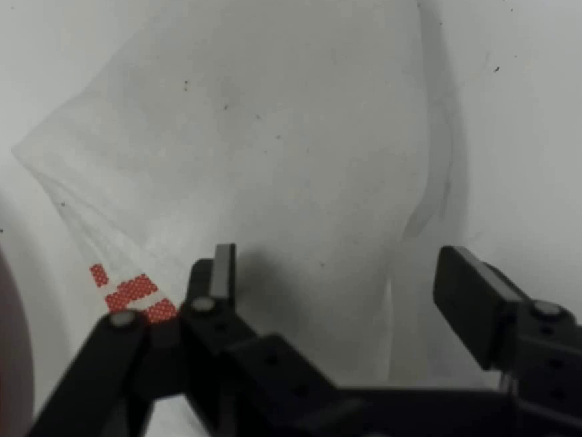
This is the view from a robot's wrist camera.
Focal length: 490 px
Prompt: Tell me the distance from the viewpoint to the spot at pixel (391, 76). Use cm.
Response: 19.5

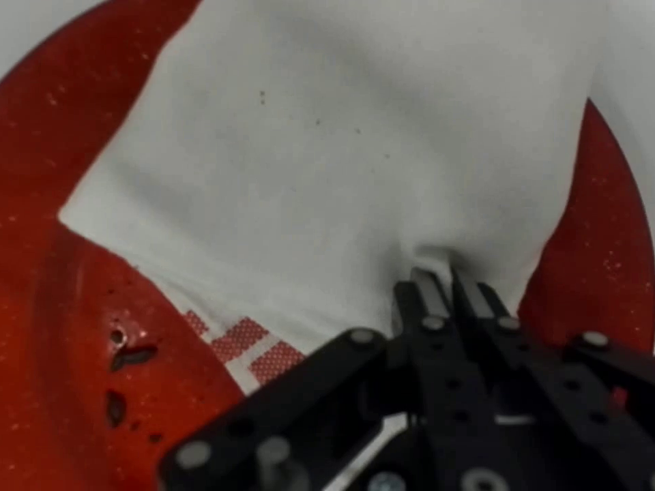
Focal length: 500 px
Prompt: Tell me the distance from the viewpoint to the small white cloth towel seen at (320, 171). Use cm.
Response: 17.3

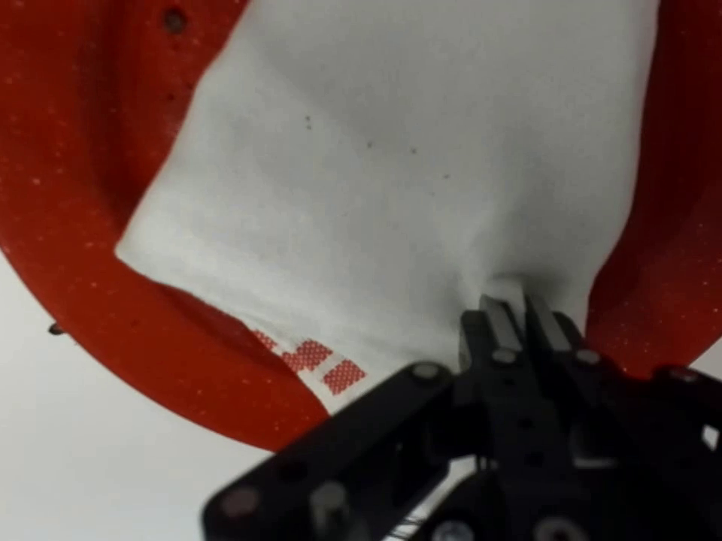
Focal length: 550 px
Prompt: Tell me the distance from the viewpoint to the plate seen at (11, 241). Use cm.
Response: 18.6

